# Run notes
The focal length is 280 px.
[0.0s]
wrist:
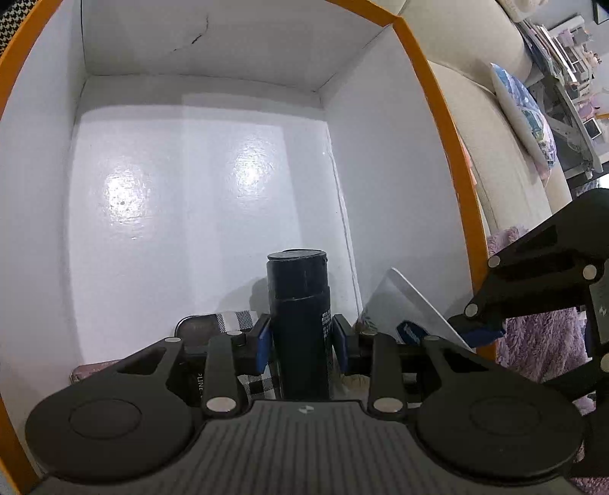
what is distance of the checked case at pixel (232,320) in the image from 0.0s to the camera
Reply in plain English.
6.4 inches or so.

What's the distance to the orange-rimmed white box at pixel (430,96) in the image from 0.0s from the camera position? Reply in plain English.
Estimated at 5.6 inches.

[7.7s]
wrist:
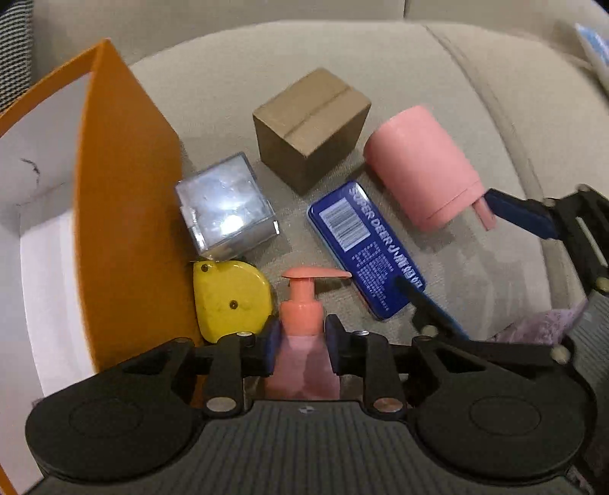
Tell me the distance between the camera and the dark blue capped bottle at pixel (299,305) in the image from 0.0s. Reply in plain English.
It's roughly 5.0 inches from the lens.

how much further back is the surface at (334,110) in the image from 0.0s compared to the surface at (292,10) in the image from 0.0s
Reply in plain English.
Roughly 3.4 inches.

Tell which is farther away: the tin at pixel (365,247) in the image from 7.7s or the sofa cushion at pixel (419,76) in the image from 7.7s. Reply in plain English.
The sofa cushion, by depth.

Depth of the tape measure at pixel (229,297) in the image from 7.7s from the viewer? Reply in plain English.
Roughly 6.4 inches from the viewpoint.

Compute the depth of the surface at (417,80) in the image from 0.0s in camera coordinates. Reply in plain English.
Estimated at 5.7 inches.

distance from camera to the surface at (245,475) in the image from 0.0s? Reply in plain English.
Depth: 1.5 inches.

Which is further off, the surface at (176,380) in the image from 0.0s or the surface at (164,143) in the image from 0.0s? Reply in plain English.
I'd go with the surface at (164,143) in the image from 0.0s.

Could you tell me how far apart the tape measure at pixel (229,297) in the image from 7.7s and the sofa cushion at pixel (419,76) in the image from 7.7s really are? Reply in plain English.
Straight line: 11.1 inches.

